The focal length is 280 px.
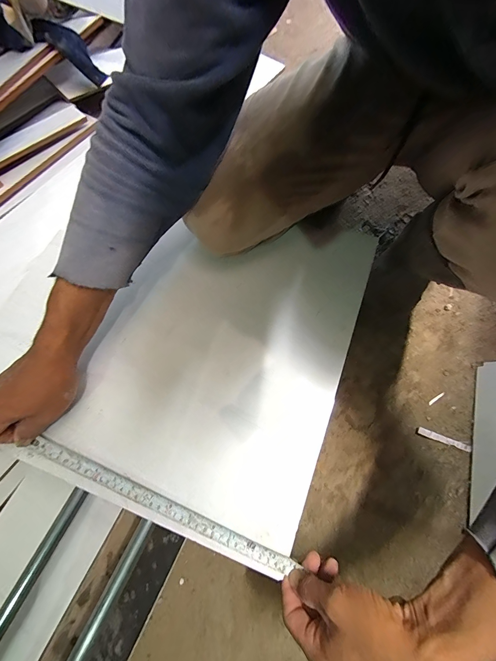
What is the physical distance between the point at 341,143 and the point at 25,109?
578 millimetres

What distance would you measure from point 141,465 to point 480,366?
1.965ft

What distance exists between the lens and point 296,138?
334mm

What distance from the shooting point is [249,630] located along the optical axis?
0.40 m

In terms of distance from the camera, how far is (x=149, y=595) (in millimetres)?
381

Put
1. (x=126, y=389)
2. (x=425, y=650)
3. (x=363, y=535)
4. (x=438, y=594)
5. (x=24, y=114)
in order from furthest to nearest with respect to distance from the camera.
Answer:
(x=24, y=114) → (x=363, y=535) → (x=126, y=389) → (x=438, y=594) → (x=425, y=650)

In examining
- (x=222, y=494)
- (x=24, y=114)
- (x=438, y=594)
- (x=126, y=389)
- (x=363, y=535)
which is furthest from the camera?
(x=24, y=114)

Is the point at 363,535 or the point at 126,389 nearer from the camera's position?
the point at 126,389

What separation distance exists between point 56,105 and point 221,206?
1.598 ft

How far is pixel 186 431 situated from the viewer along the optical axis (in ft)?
1.19

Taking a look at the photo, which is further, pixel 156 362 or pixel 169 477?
pixel 156 362

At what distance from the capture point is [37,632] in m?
0.36

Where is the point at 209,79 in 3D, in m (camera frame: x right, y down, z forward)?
(-0.031, -0.203, 0.230)

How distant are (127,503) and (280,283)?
35.6 cm

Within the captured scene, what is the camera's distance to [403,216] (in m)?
0.65

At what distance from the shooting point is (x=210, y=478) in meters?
0.34

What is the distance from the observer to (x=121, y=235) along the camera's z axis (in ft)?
0.97

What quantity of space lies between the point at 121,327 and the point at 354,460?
1.409 feet

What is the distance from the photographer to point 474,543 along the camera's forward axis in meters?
0.26

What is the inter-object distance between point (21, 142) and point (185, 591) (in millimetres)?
768

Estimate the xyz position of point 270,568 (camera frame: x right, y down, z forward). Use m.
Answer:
(0.026, 0.271, 0.323)

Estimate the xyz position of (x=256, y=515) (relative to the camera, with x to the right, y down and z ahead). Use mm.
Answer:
(11, 220, 338)

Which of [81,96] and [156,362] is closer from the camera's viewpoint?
[156,362]
